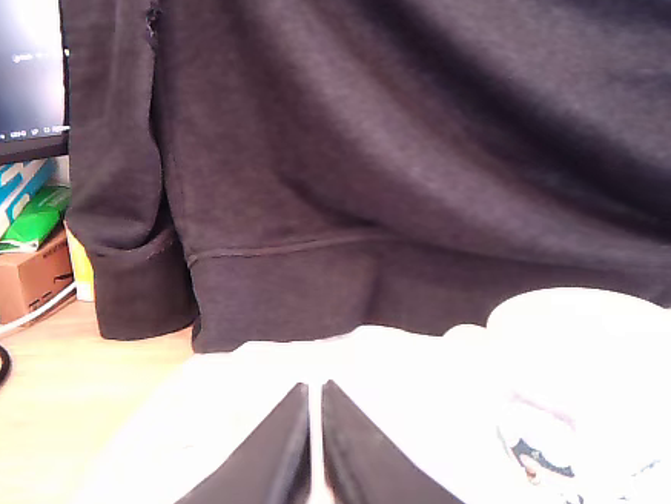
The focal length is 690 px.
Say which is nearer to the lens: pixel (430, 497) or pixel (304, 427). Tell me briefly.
Pixel (430, 497), I think.

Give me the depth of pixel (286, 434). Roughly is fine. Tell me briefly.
Around 107 mm.

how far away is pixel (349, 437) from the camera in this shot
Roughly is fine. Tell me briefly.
Roughly 106 mm from the viewpoint.

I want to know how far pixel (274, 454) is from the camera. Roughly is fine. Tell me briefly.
Roughly 100 mm.

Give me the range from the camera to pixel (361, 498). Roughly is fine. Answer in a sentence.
It's about 88 mm away.

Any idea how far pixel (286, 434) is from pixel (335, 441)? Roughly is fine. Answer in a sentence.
The distance is about 8 mm.

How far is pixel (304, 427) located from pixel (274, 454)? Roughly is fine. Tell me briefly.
Around 13 mm, point to point.

